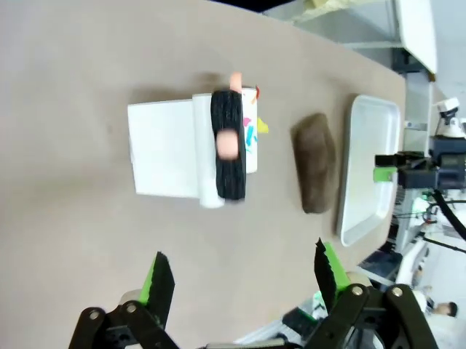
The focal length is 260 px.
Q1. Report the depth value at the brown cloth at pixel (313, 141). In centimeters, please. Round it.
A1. 44 centimeters

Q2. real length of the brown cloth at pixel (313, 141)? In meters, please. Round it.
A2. 0.18 meters

